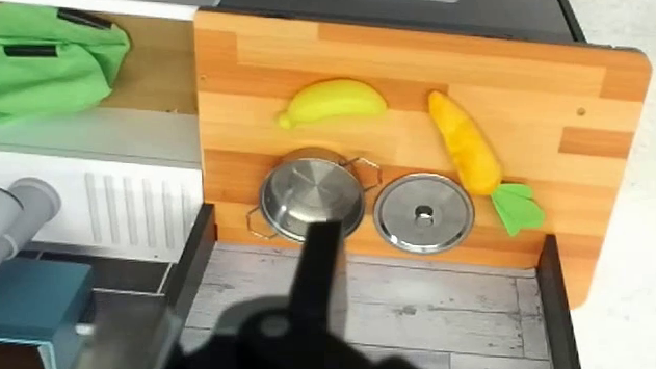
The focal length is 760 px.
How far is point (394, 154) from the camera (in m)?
0.712
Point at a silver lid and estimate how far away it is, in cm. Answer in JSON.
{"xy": [424, 215], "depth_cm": 74.2}
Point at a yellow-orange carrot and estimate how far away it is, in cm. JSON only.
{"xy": [464, 145], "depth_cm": 68.6}
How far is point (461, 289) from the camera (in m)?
0.757
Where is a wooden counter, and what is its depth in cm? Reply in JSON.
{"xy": [592, 202], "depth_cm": 73.4}
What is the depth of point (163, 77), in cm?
78.5
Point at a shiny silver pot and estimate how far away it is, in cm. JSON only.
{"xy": [311, 194], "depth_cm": 73.6}
